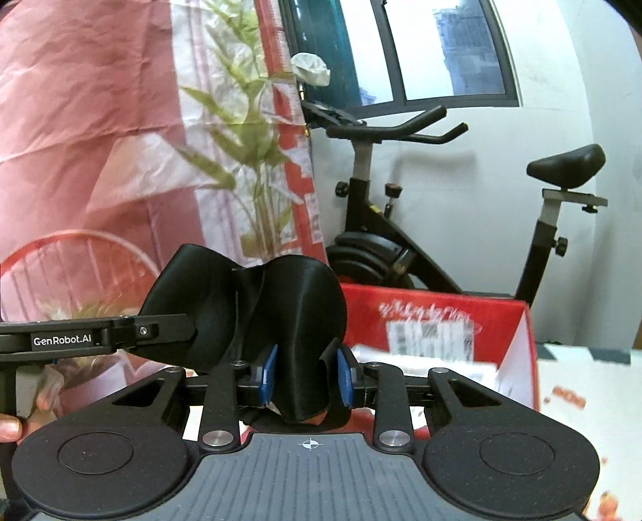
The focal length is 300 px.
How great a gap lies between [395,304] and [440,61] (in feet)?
3.703

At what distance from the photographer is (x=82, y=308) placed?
1.277 feet

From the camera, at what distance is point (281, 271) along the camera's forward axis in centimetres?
15.5

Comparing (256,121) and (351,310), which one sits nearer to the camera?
(351,310)

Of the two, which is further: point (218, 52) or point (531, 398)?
point (218, 52)

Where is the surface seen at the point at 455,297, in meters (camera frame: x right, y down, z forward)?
(0.194, 0.022, 0.360)

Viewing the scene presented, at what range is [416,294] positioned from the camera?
39.0 centimetres

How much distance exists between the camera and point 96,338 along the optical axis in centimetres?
12.1

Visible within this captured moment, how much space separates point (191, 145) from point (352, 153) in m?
0.791

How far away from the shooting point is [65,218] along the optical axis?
0.351 metres

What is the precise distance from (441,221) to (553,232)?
0.493 meters

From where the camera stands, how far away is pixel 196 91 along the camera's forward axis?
500 millimetres

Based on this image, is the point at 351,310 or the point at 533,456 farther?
the point at 351,310

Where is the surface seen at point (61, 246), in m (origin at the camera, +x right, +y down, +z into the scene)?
(-0.388, -0.054, 0.351)

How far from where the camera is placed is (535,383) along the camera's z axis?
0.640 feet

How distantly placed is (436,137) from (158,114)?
0.851m

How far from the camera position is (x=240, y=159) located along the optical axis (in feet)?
2.060

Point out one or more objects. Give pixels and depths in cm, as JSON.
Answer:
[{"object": "red strawberry-print box", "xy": [441, 321], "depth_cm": 37.9}, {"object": "exercise bike", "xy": [385, 225], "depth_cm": 89.3}, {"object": "pink plant-print curtain", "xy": [100, 140], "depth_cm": 37.4}]
